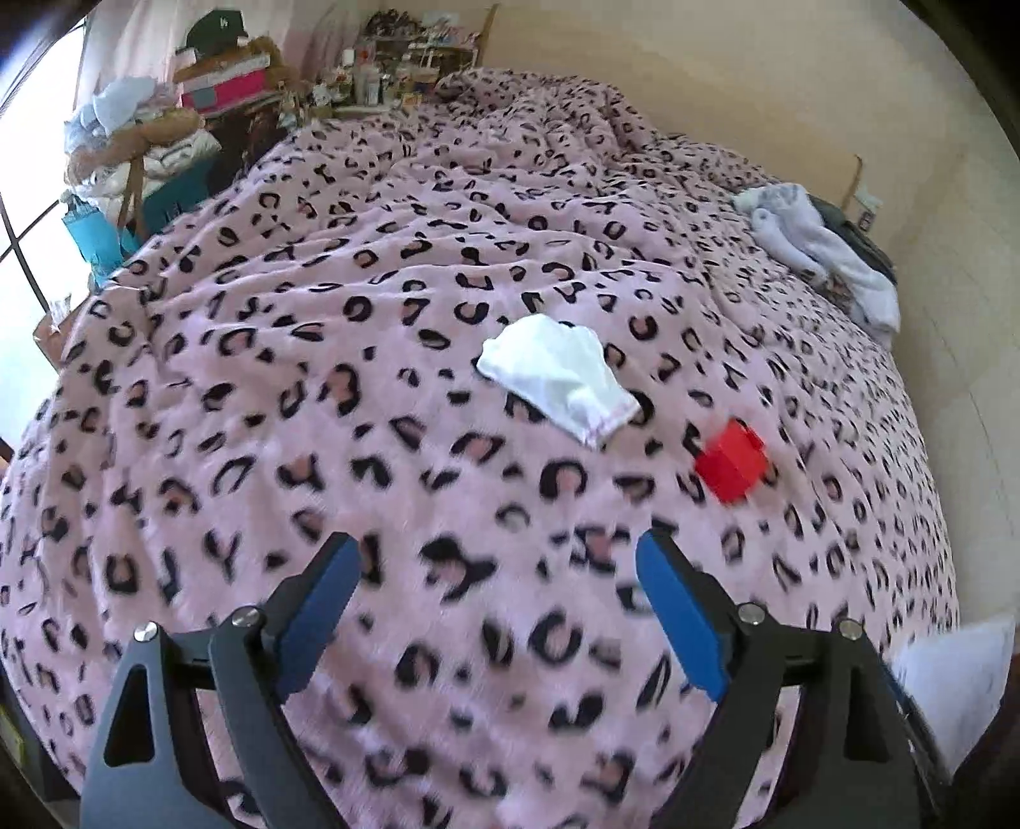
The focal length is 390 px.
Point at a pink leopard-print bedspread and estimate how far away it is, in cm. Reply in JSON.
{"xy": [274, 381], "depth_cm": 27.8}
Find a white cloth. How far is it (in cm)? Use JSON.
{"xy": [550, 364], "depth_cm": 29.1}
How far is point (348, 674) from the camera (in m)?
0.188
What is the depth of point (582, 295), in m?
0.383
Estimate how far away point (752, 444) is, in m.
0.286
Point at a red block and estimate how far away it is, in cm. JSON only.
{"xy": [734, 462], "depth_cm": 27.3}
